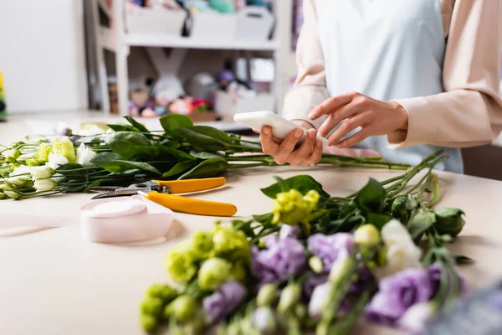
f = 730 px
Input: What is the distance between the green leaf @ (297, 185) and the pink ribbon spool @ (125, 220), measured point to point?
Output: About 7.9 inches
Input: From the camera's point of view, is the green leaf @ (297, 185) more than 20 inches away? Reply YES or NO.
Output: YES
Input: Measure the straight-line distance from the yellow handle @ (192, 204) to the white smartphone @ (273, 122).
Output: About 6.5 inches
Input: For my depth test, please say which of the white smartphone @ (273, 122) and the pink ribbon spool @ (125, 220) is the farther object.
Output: The white smartphone
